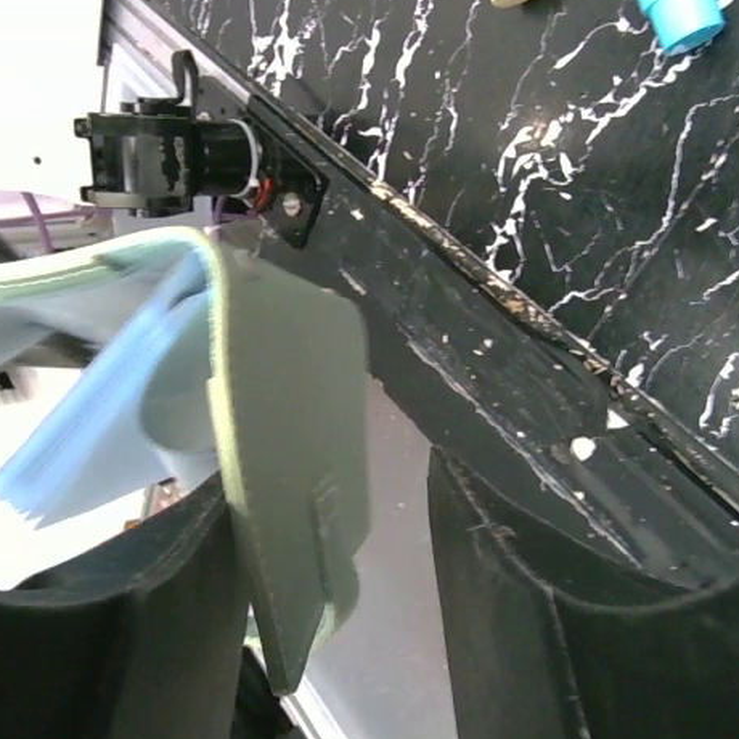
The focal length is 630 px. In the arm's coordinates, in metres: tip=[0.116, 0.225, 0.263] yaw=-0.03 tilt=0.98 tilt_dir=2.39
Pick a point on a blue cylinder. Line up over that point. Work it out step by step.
Blue cylinder: pixel (688, 20)
Spot straight below the gripper: (344, 464)
Gap right in the picture ~ -0.025 m (as if seen from straight overhead; perspective puts the point's pixel right of the landing spot)
Gap up in the picture ~ 0.134 m
Picture right, in the arm's axes = (cos(yaw), sin(yaw)) = (cos(-0.03), sin(-0.03)) = (1.000, -0.030)
Picture up, in the arm's axes = (-sin(yaw), cos(yaw)) = (0.030, 1.000)
Move = gap right * picture right + gap up * picture up = -0.025 * (1.000, -0.030) + 0.134 * (0.030, 1.000) = (-0.021, 0.135) m
Goal = tip + move = (0.116, 0.225) + (-0.021, 0.135) = (0.095, 0.360) m
Distance to move = sqrt((-0.021)**2 + 0.135**2) = 0.137 m
Lined up before the move (within 0.02 m)? 0.137 >= 0.02, so no
